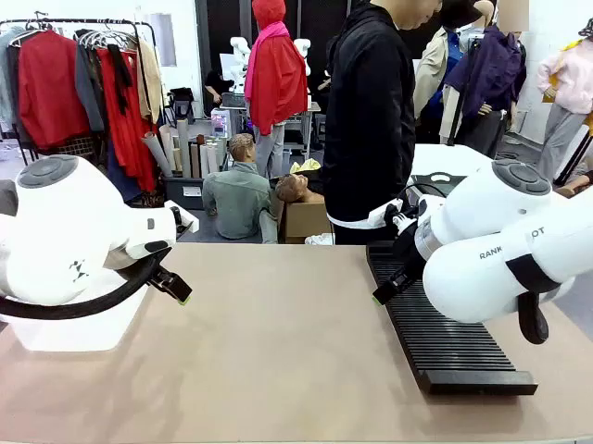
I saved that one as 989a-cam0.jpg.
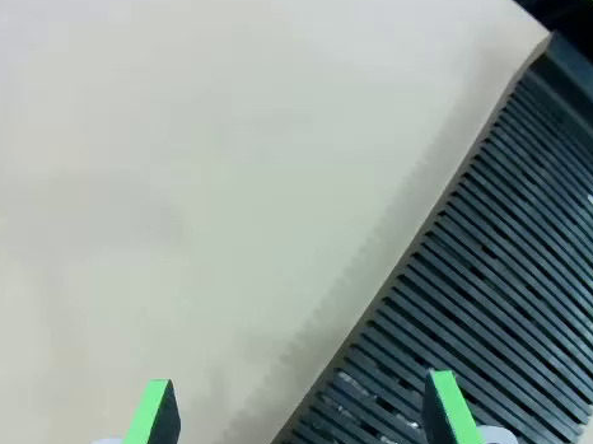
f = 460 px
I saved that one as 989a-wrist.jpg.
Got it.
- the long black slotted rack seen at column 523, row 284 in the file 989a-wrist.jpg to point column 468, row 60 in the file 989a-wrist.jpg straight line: 16 centimetres.
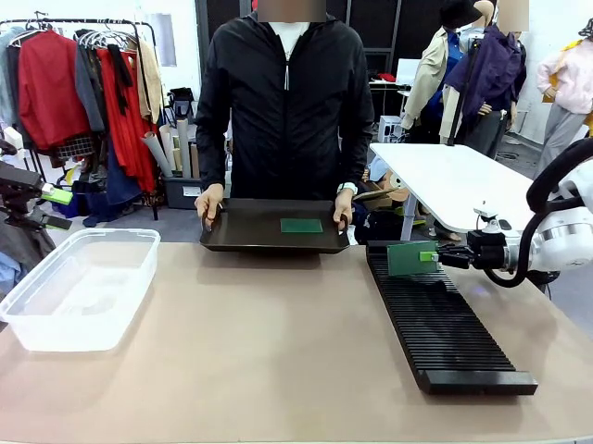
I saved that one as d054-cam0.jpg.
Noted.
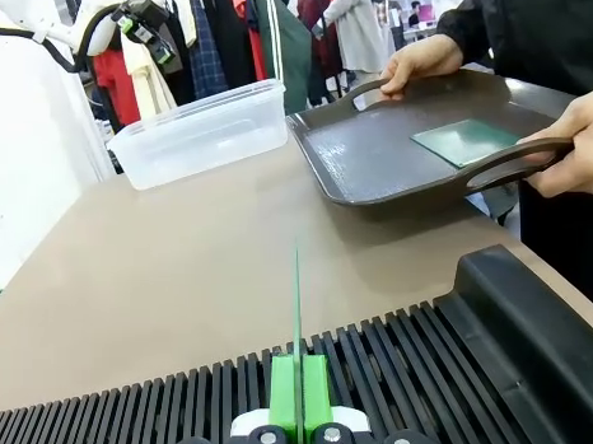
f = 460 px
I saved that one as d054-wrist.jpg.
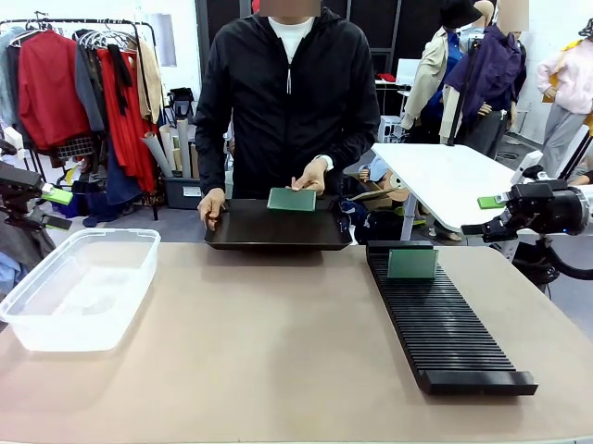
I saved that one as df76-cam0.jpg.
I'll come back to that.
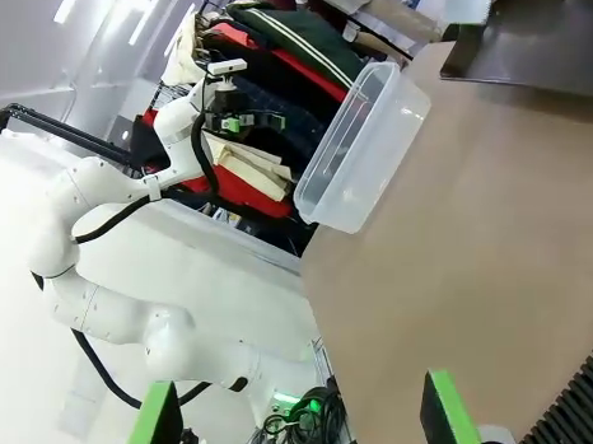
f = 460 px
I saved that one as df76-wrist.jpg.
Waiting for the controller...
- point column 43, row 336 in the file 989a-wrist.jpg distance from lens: 22 centimetres.
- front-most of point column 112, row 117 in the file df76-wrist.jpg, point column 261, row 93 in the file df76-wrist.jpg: Point column 261, row 93 in the file df76-wrist.jpg.
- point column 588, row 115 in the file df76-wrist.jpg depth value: 41 centimetres.
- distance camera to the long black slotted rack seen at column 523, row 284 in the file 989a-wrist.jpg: 25 centimetres.
